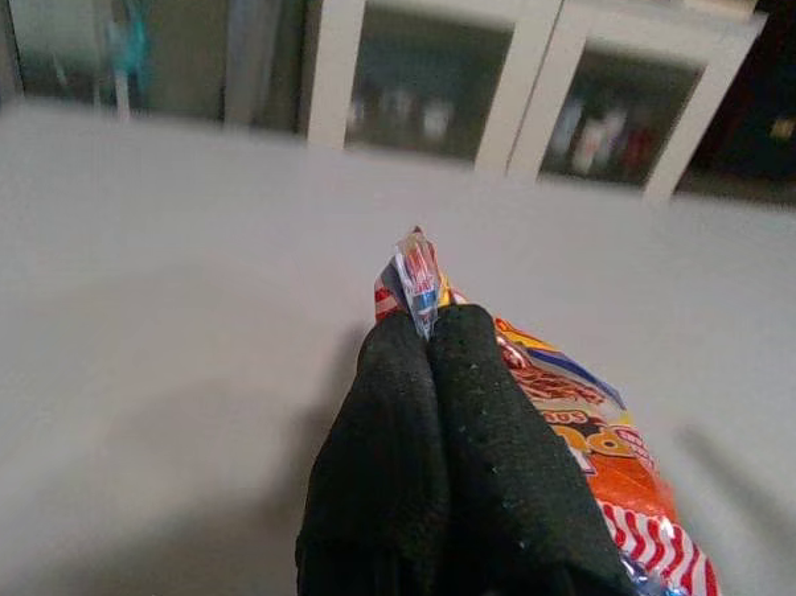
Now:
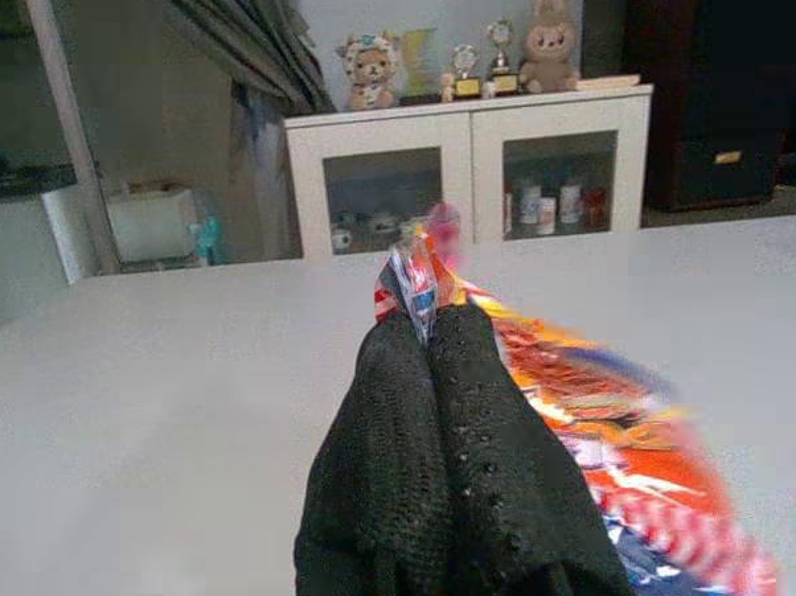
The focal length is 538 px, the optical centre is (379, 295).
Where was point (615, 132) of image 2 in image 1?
[702, 68]
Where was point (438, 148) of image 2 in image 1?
[513, 23]
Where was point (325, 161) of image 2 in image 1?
[369, 4]
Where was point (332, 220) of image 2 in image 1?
[355, 89]
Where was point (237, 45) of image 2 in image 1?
out of view
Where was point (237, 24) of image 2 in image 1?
out of view
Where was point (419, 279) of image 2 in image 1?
moved
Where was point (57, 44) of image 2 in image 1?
out of view
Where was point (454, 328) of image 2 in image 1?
on the gripper
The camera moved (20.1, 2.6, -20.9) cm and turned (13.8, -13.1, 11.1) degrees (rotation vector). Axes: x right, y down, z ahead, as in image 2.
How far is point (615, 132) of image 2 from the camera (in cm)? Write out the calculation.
Same point in image 1: (702, 68)
Lens distortion: small
With the camera's turn undone = (702, 68) rotated by (-13.8, 13.1, -11.1) degrees = (812, 111)
Disparity in x = 812 − 615 = 197 px
Pixels from centre = 812 − 379 = 433 px
Depth = (focal length × move right − pixels from centre × move ahead) / disparity = (538 × 20.1 − 433 × (-20.9)) / 197 = (10813.8 − (-9049.7)) / 197 = 19863.5 / 197 = 100.8 cm
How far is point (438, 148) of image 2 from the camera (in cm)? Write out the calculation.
Same point in image 1: (513, 23)
Lens distortion: small
With the camera's turn undone = (513, 23) rotated by (-13.8, 13.1, -11.1) degrees = (590, 126)
Disparity in x = 590 − 438 = 152 px
Pixels from centre = 590 − 379 = 211 px
Depth = (focal length × move right − pixels from centre × move ahead) / disparity = (538 × 20.1 − 211 × (-20.9)) / 152 = (10813.8 − (-4409.9)) / 152 = 15223.7 / 152 = 100.2 cm
